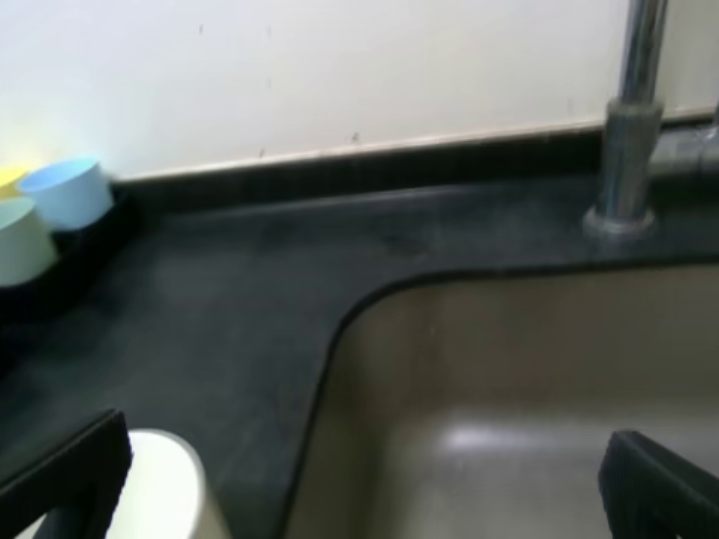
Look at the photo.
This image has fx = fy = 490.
Left or right: where is the faucet relative to the jaws?
1) left
2) right

2)

